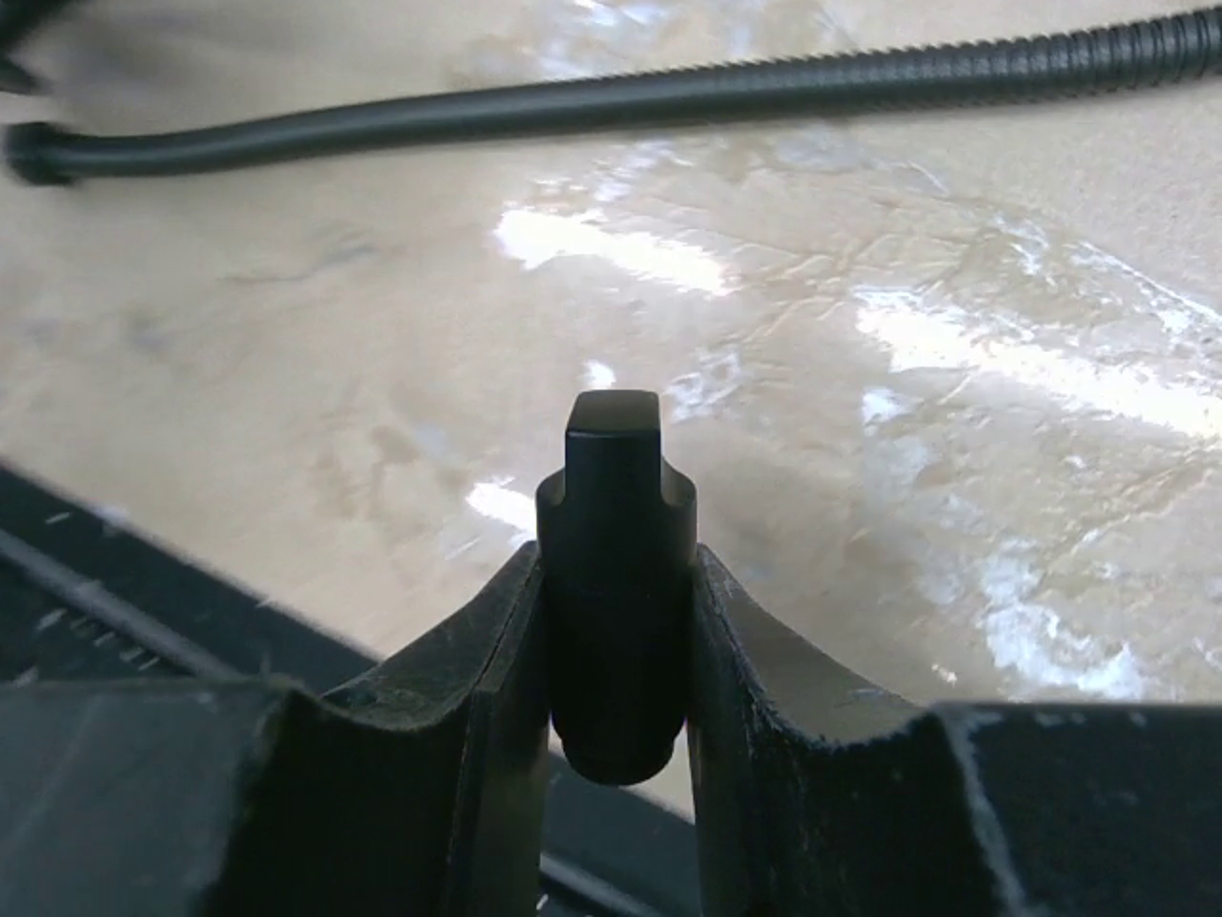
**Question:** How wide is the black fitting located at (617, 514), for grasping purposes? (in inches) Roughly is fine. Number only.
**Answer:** 1

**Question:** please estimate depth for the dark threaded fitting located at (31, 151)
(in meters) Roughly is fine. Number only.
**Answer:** 0.28

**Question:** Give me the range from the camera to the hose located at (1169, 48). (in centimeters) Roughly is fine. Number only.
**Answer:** 17

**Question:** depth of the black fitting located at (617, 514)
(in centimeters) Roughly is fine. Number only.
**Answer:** 11

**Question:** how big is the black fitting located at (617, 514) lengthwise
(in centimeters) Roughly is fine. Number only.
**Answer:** 7

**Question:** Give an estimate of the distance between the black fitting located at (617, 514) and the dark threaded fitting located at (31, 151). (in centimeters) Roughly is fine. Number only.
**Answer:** 30

